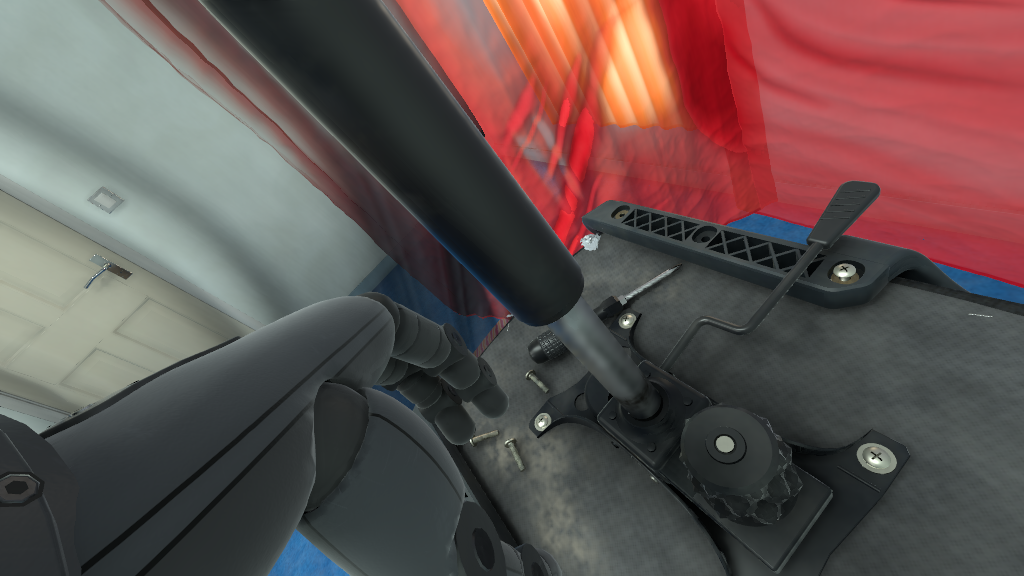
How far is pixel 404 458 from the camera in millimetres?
81

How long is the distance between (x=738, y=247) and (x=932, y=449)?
191 mm

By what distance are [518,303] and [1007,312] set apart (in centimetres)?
31.4

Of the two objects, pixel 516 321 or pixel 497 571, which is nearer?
pixel 497 571

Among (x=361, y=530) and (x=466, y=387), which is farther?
(x=466, y=387)

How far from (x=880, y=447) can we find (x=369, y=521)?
30.5 cm

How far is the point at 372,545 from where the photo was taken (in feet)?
0.252

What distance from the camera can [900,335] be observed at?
27.2 cm

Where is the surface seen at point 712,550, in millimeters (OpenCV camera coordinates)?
(130, 170, 259)

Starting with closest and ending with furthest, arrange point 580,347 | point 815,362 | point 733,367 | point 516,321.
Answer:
point 580,347, point 815,362, point 733,367, point 516,321

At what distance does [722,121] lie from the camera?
41.63 inches

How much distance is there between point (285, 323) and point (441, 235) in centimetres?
7.8

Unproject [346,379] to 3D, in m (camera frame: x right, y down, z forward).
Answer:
(-0.037, 0.021, 0.090)

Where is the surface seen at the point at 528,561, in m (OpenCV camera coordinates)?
(0.005, 0.081, 0.118)

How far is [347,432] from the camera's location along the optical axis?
0.252ft

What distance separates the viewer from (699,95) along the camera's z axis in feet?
3.292

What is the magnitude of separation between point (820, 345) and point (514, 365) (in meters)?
0.275

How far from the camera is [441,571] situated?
0.084m

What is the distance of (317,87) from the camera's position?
12.0 cm

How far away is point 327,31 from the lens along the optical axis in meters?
0.112

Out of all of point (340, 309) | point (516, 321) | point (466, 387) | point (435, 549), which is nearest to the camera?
point (435, 549)

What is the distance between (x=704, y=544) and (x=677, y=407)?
8.9 cm

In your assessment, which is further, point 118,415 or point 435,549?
point 435,549
